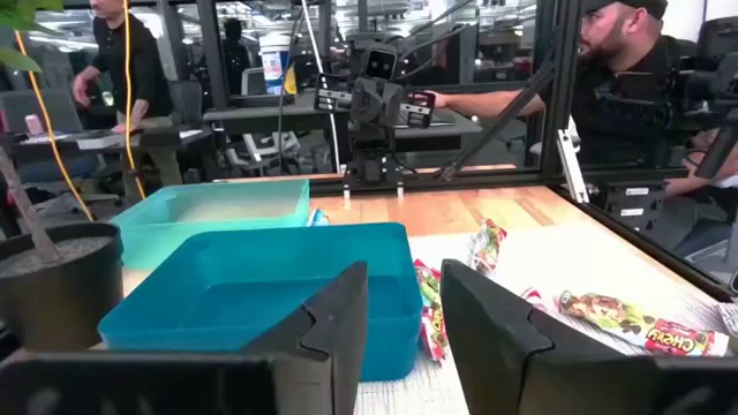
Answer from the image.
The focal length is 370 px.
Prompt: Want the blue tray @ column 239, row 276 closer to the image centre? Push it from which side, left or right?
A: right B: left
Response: B

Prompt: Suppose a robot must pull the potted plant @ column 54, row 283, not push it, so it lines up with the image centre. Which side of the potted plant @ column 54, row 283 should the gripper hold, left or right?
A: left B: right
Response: B

